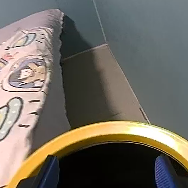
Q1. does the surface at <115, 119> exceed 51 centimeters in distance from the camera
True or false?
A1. True.

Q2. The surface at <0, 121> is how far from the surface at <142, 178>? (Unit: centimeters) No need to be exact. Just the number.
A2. 38

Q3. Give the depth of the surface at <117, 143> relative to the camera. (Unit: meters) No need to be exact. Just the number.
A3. 0.29

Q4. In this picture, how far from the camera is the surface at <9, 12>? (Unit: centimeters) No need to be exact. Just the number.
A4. 154

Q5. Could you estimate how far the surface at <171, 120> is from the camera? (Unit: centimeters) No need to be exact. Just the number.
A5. 61

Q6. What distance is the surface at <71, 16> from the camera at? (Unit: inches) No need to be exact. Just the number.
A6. 65

